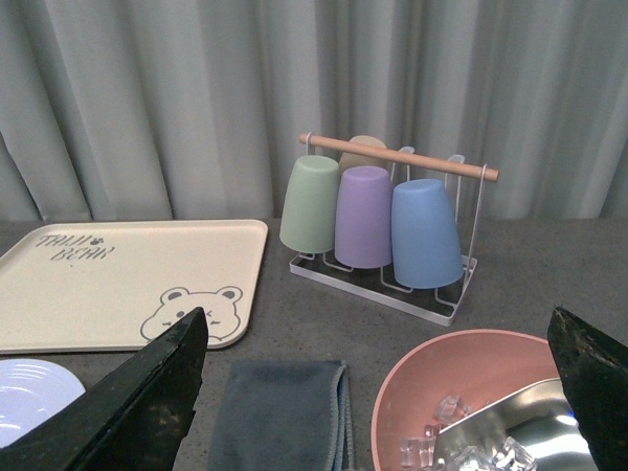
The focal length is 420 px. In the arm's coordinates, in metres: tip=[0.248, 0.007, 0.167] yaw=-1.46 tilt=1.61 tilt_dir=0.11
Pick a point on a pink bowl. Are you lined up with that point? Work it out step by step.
Pink bowl: pixel (440, 378)
Spot straight below the gripper: below the picture
Offset right in the picture ≈ 0.073 m
Offset up in the picture ≈ 0.168 m
Picture right, in the arm's axes = (cos(yaw), sin(yaw)) = (cos(-1.46), sin(-1.46)) = (0.111, -0.994)
Picture up, in the arm's axes = (-sin(yaw), cos(yaw)) = (0.994, 0.111)
Move = offset right × picture right + offset up × picture up = 0.073 × (0.111, -0.994) + 0.168 × (0.994, 0.111) = (0.175, -0.054) m
New position = tip + move = (0.248, 0.007) + (0.175, -0.054) = (0.423, -0.047) m
Distance to move = √(0.175² + (-0.054)²) = 0.183 m
Lined up (within 0.02 m)? 0.183 ≥ 0.02, so no
